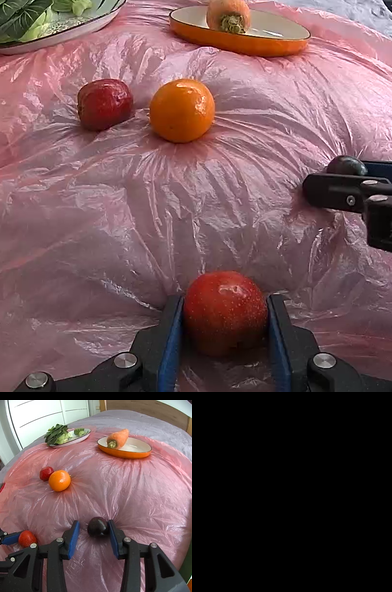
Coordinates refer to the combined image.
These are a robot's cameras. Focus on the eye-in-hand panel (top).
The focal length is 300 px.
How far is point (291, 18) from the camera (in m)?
0.347
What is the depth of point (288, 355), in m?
0.081
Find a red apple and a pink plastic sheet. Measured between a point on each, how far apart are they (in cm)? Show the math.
Red apple: pixel (226, 317), depth ≈ 10.1 cm
Pink plastic sheet: pixel (26, 215), depth ≈ 11.7 cm
Gap in the image plane ≈ 9.9 cm
Depth gap = 11.7 − 10.1 = 1.6 cm
Total distance = √(gap in the image plane² + depth gap²) = √(9.9² + 1.6²) = 10.0 cm
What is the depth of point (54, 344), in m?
0.091
